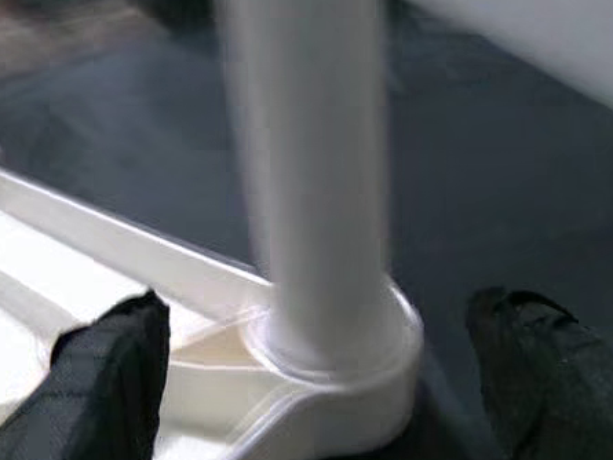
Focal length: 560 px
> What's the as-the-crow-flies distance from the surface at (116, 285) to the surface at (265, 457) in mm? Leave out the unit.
120
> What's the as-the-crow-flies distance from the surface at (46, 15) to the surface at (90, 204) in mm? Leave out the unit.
610
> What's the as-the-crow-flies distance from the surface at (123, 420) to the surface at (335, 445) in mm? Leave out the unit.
95
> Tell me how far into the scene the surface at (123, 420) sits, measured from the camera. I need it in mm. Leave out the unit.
71
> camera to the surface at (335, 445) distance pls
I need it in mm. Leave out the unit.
154
